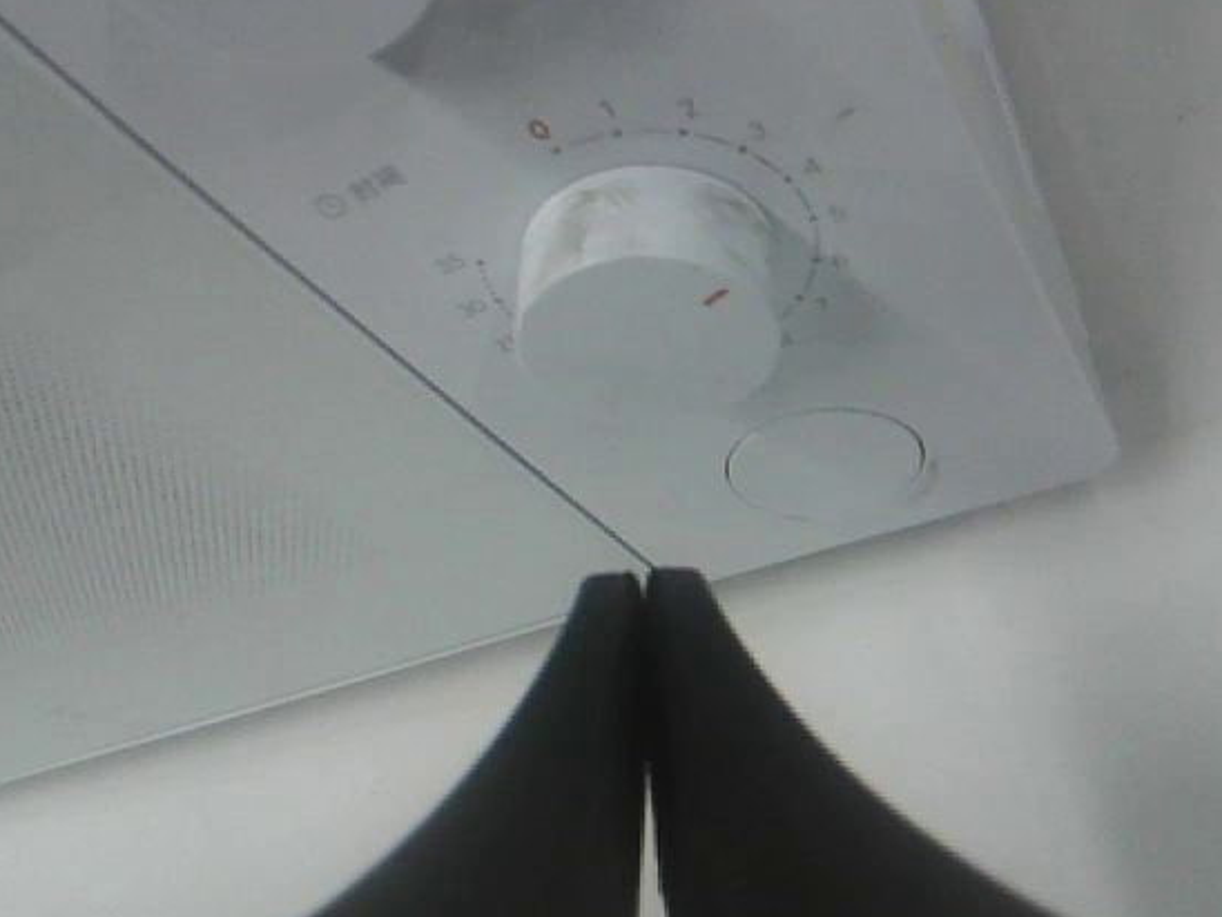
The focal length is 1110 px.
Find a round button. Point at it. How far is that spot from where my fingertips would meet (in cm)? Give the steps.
Where the fingertips would meet: at (624, 651), depth ~ 12.0 cm
Round button: at (826, 462), depth ~ 19.9 cm
Ahead = object depth - fingertip depth = 19.9 - 12.0 = 7.9 cm
Right of the fingertips ~ 3.6 cm
Down from the fingertips ~ -1.3 cm
Distance = sqrt(ahead**2 + right**2 + down**2) = sqrt(7.9**2 + 3.6**2 + (-1.3)**2) = 8.8 cm
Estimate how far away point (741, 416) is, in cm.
18.8
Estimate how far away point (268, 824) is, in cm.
28.7
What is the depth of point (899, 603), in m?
0.231
